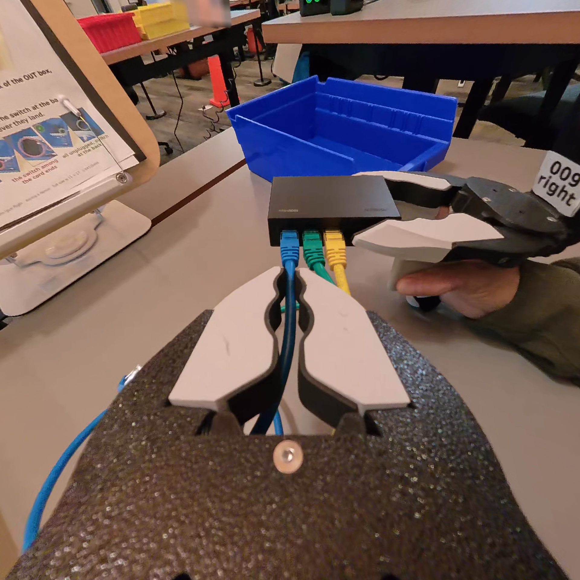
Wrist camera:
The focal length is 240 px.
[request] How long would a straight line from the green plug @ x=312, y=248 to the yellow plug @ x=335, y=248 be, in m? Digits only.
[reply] 0.014
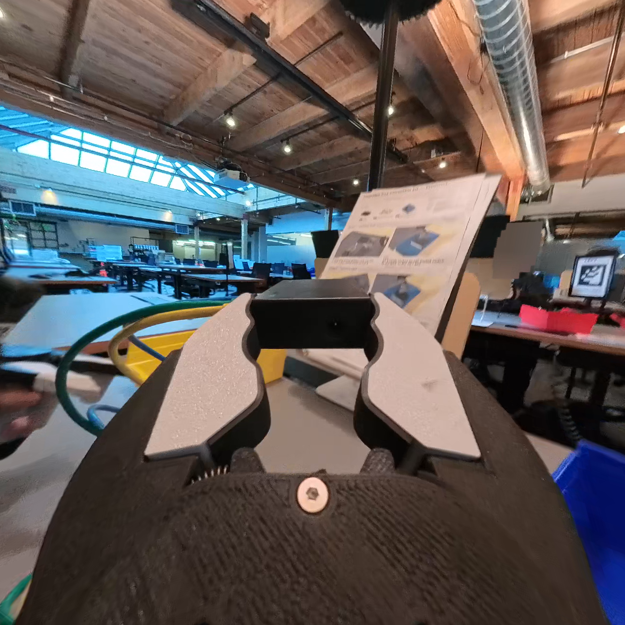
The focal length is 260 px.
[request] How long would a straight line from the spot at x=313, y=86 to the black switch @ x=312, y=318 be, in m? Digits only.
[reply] 3.944
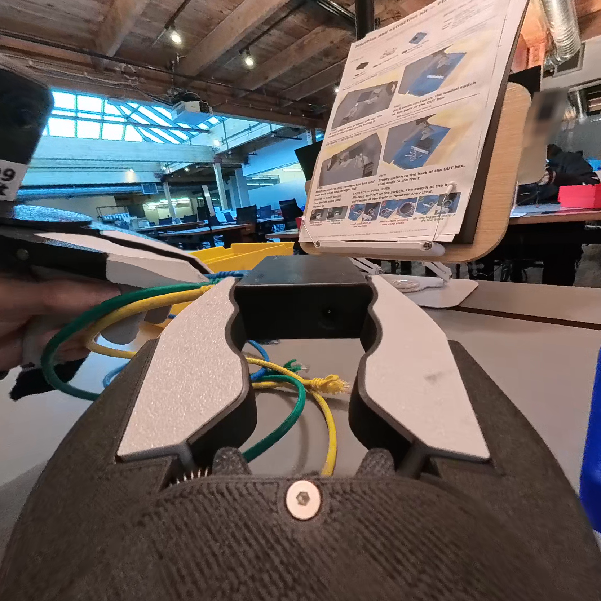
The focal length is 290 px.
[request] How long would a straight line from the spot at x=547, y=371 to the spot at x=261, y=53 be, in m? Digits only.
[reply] 6.348
